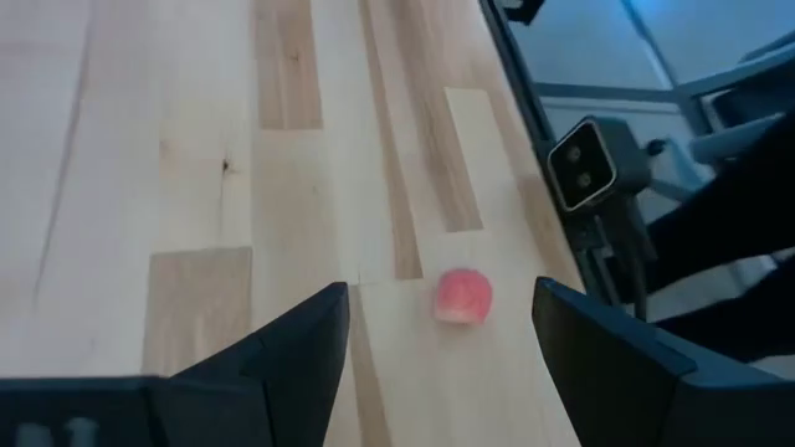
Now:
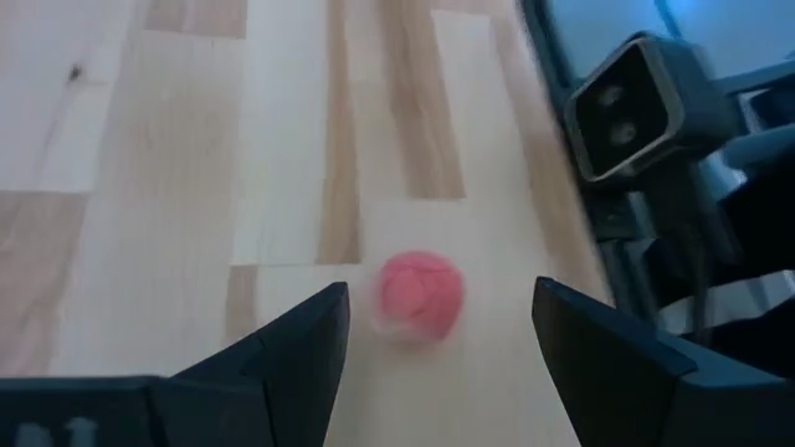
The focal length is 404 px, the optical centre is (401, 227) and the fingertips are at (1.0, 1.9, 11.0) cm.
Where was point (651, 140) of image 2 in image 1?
[602, 186]
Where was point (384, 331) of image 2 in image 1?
[442, 321]
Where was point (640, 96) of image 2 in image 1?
[592, 157]
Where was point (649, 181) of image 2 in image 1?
[603, 211]
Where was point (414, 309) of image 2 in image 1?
[460, 306]
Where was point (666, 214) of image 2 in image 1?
[615, 231]
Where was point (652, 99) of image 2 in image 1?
[601, 159]
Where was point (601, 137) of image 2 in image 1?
[571, 181]
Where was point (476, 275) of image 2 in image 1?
[498, 279]
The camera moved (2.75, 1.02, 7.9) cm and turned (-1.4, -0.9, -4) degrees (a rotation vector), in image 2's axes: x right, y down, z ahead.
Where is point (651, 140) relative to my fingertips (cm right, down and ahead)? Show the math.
In image 1: (602, 186)
Lens distortion: small
Without the rotation = (602, 186) rotated by (1.4, 0.9, 4) degrees = (613, 190)
Parallax in y = 190 - 140 = 50 px
Pixels from centre = 190 - 227 = -37 px
Depth = (focal length · move down - pixels from centre · move ahead) / parallax = (404 · 1.02 - (-37) · 7.9) / 50 = (412.08 - (-292.3)) / 50 = 704.38 / 50 = 14.1 cm
Right of the camera = (x - centre x) · depth / focal length = (651 - 401) · 14.1 / 404 = 8.7 cm
Down from the camera = (y - centre y) · depth / focal length = (140 - 227) · 14.1 / 404 = -3.0 cm
From the fingertips = (right, down, depth) - fingertips = (8.7, -3.0, 14.1) - (1.0, 1.9, 11.0) = (7.7, -4.9, 3.1) cm
Between the fingers? no
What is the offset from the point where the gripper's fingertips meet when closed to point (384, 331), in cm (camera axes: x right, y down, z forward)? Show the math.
In image 1: (442, 321)
Lens distortion: small
Without the rotation = (442, 321) rotated by (1.4, 0.9, 4) degrees = (442, 314)
Parallax in x = 442 - 384 = 58 px
Pixels from centre = 442 - 401 = 41 px
Depth = (focal length · move right - pixels from centre · move ahead) / parallax = (404 · 2.75 - 41 · 7.9) / 58 = (1111 - 323.9) / 58 = 787.1 / 58 = 13.6 cm
Right of the camera = (x - centre x) · depth / focal length = (384 - 401) · 13.6 / 404 = -0.6 cm
Down from the camera = (y - centre y) · depth / focal length = (331 - 227) · 13.6 / 404 = 3.5 cm
From the fingertips = (right, down, depth) - fingertips = (-0.6, 3.5, 13.6) - (1.0, 1.9, 11.0) = (-1.6, 1.6, 2.6) cm
Between the fingers? no
